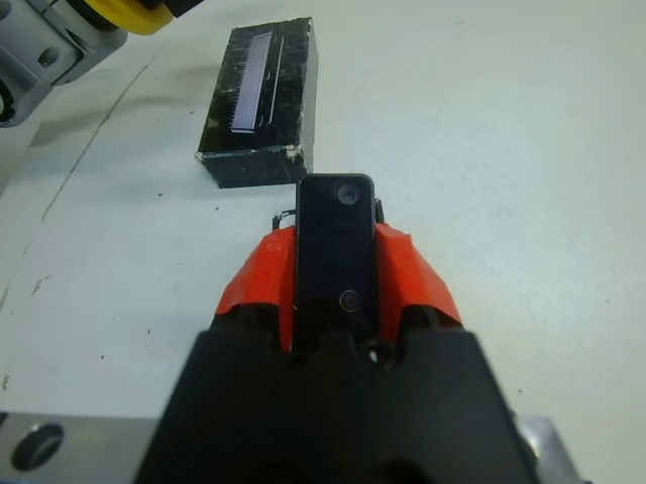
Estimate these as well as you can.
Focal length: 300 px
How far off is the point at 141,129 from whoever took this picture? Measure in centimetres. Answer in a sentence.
The camera sees the point at 141,129 at a depth of 20.0 cm.
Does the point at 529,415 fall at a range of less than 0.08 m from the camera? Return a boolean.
false
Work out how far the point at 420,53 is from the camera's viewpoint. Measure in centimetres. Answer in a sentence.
The point at 420,53 sits 20.1 cm from the camera.
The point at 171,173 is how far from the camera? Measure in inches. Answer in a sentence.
Relative to the camera, the point at 171,173 sits at a depth of 7.1 in.
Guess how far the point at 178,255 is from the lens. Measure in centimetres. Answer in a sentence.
The point at 178,255 has a depth from the camera of 15.4 cm.
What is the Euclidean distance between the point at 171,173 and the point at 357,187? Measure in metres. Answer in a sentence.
As the crow flies, the point at 171,173 to the point at 357,187 is 0.126 m.
